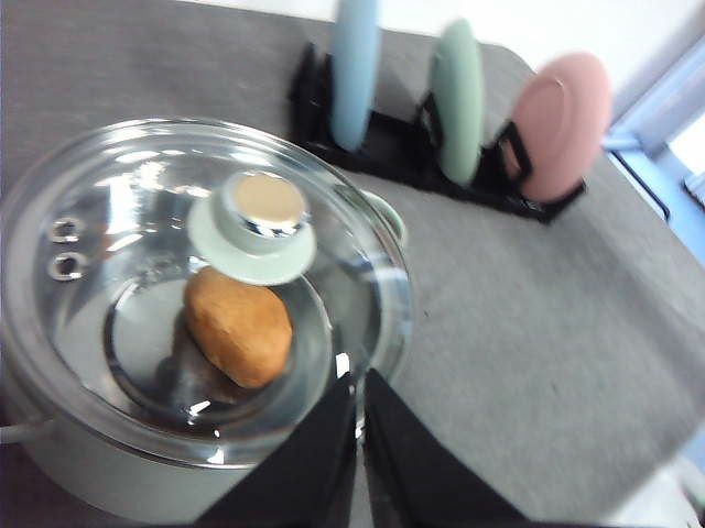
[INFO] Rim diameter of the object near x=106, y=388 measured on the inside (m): 0.226 meters
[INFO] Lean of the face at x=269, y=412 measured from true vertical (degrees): 80 degrees
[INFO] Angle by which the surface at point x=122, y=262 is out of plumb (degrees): 31 degrees
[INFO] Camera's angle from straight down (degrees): 44 degrees
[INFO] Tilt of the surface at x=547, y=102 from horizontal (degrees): 79 degrees
